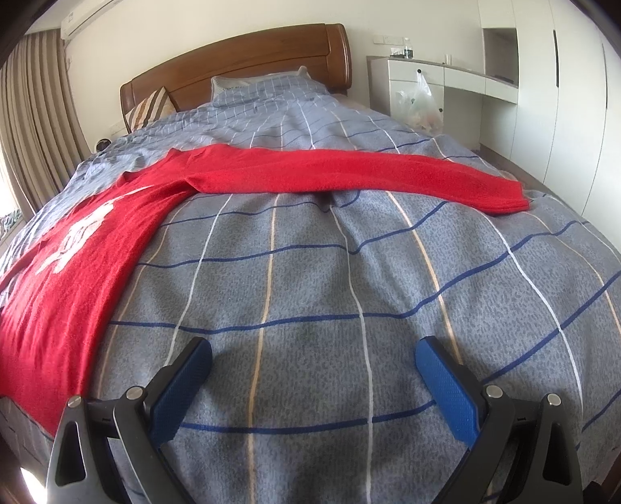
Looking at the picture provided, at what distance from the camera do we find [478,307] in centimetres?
9.4

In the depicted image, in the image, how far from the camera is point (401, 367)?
0.298 ft

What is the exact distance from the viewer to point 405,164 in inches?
7.48

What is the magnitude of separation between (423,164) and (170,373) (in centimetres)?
22.1

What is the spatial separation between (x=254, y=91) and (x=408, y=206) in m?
1.479

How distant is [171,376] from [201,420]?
0.097 ft

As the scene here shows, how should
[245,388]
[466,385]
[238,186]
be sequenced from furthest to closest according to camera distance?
[238,186] → [245,388] → [466,385]

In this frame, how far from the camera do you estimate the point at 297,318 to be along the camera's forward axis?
115 millimetres

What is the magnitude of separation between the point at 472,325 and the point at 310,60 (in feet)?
6.225

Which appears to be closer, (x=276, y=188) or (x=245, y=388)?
(x=245, y=388)

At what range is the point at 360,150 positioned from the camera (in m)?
0.265

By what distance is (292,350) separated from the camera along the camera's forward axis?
0.102 m

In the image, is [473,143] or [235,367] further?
[473,143]

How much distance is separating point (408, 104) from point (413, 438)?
167.5 cm

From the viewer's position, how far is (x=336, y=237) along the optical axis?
161mm

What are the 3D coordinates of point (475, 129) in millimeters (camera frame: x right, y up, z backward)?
(1597, 1234, -1814)

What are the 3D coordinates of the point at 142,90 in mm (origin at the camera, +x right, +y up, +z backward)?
(-1319, 1314, -1314)

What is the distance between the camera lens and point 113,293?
12.8 centimetres

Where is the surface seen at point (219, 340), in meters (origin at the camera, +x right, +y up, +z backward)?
(-0.044, -0.042, -0.108)

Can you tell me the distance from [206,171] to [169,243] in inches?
6.05

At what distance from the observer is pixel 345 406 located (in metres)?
0.082

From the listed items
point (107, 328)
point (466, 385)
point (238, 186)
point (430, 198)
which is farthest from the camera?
point (238, 186)

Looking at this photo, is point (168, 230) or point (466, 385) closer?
point (466, 385)
